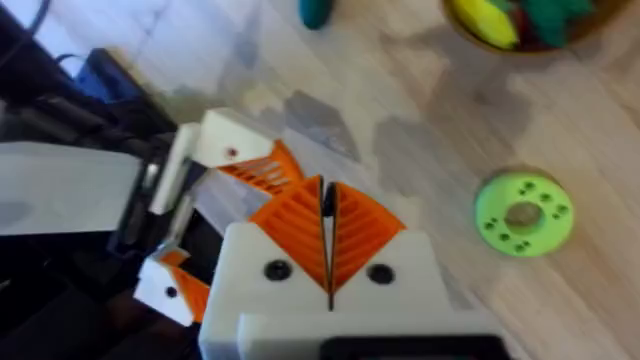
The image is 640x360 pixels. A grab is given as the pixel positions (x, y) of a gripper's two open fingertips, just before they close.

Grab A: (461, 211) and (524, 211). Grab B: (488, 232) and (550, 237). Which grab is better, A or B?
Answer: A

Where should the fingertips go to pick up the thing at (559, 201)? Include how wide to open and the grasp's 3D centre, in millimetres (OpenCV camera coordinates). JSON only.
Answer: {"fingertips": [[469, 231], [520, 211]], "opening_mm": 56, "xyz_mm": [183, 51, 395]}

